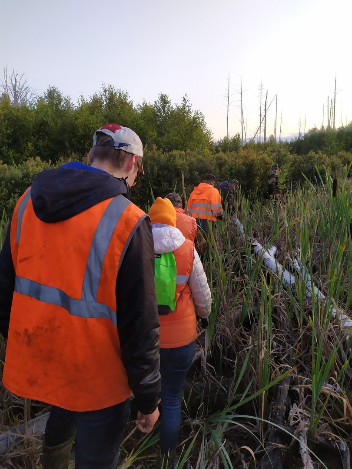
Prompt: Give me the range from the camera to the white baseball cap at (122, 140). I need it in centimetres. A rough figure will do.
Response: I'd estimate 139 centimetres.

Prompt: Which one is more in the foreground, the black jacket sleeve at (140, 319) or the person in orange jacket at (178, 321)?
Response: The black jacket sleeve, I think.

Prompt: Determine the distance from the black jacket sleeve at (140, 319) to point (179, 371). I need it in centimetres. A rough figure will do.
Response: It's about 81 centimetres.

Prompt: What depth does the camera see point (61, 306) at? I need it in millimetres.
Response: It's roughly 1276 millimetres from the lens.

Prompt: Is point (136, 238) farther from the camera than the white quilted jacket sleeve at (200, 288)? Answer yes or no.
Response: No.

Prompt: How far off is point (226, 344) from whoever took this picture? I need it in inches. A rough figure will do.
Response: Estimated at 98 inches.

